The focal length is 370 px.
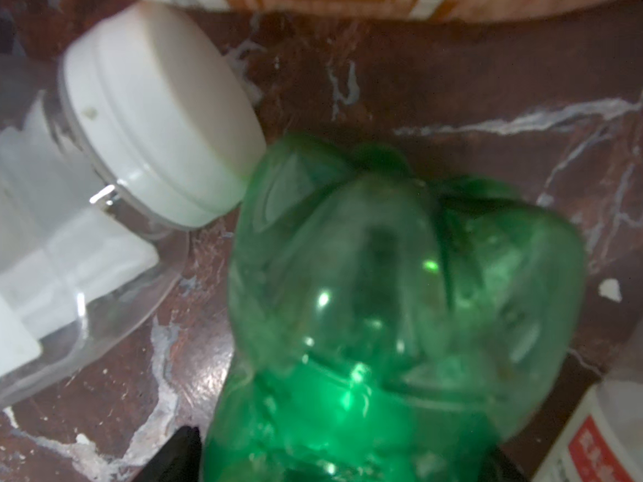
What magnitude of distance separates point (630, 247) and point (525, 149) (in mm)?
39

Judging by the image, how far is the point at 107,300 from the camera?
3.28 inches

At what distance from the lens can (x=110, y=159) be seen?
0.063 metres

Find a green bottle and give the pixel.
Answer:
(380, 299)

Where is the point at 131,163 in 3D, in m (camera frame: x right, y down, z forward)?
(-0.033, -0.013, 0.064)

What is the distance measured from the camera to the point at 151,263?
9.0 centimetres

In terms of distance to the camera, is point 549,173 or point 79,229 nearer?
point 79,229

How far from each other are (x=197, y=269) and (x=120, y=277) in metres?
0.034

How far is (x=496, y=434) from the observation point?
0.067m

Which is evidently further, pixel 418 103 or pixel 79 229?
pixel 418 103

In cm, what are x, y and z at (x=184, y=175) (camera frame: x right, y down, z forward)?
(-2.5, -1.1, 6.7)

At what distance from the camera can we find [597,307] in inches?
4.15

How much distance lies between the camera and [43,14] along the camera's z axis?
9.7cm

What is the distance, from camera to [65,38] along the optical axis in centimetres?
9.8

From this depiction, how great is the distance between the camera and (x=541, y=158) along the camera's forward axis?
0.095 metres

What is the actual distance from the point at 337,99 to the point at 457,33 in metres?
0.032

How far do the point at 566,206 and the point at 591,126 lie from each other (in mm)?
20

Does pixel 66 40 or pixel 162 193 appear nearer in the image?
pixel 162 193
